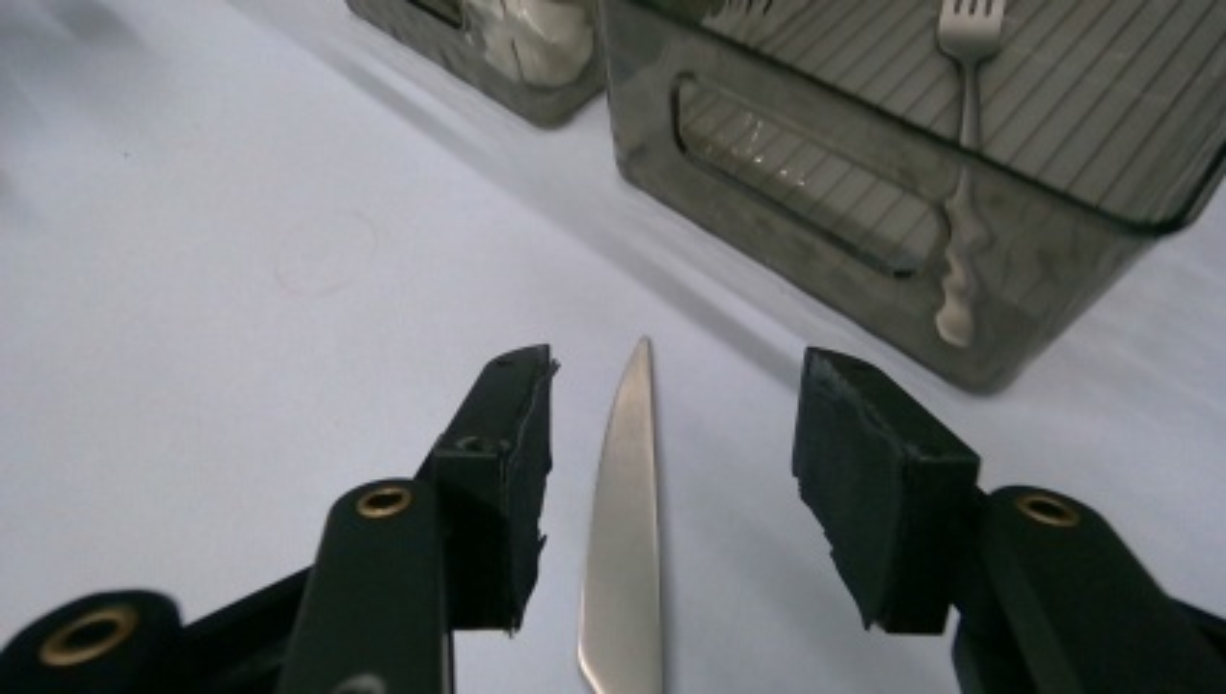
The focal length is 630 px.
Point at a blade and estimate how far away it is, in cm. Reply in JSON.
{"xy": [623, 533], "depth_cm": 17.2}
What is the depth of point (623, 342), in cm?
20.0
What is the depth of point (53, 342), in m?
0.228
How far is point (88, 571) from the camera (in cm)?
18.5
